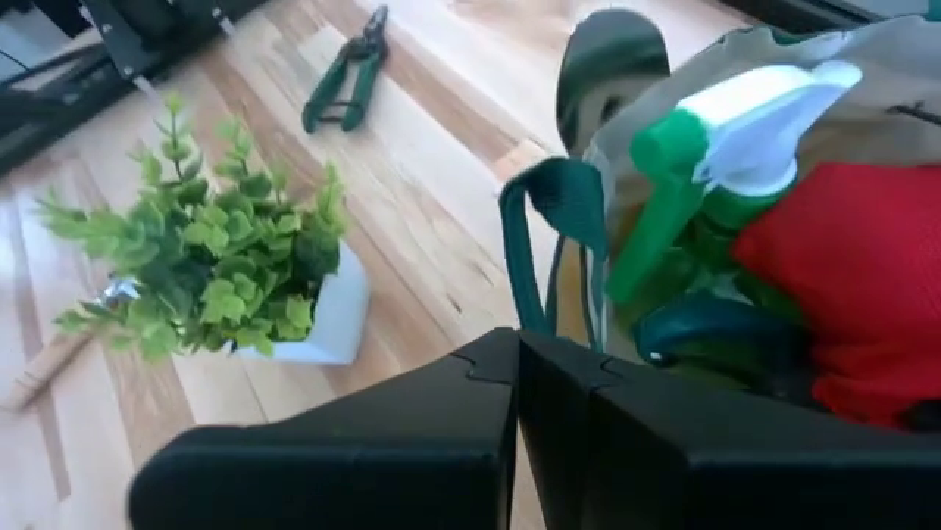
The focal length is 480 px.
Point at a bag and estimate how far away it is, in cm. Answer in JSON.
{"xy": [585, 189], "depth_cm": 15.1}
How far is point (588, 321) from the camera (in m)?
0.159
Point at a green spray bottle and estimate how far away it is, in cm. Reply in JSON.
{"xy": [713, 155], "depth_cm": 13.1}
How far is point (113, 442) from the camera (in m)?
0.319
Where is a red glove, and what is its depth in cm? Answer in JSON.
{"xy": [841, 245], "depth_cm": 15.2}
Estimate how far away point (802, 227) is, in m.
0.158
